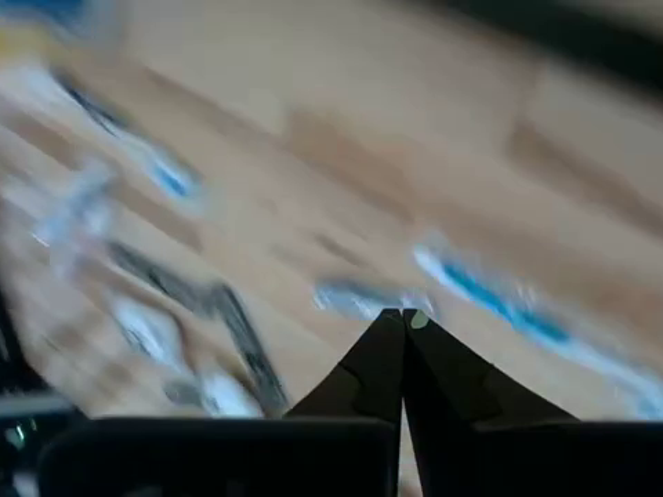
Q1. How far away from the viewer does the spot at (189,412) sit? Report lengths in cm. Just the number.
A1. 51.3

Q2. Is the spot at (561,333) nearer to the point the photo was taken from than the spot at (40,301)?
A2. yes

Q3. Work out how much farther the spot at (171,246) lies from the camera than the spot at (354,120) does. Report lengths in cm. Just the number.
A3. 14.9

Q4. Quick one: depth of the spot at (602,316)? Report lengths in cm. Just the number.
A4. 20.7

